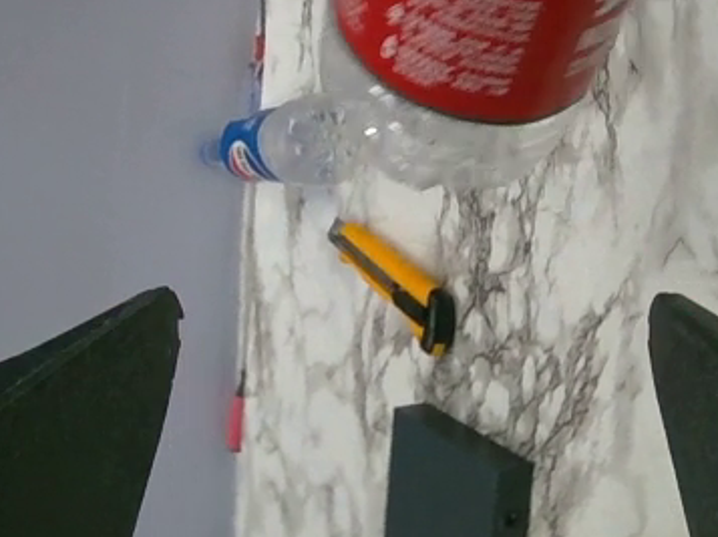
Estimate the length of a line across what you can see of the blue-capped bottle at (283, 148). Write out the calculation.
True size: about 5.5 cm
Edge pixels: (283, 105), (283, 182)
Size in the image = 182 - 105 = 77 px
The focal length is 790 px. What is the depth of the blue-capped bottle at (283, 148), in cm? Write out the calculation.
Distance from the camera = focal length * true size / size in the image = 790 * 5.5 / 77 = 56.4 cm
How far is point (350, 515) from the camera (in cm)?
57.5
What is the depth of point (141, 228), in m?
0.688
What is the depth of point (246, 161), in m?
0.587
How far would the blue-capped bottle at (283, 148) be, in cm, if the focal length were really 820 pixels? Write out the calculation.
Distance from the camera = focal length * true size / size in the image = 820 * 5.5 / 77 = 58.6 cm
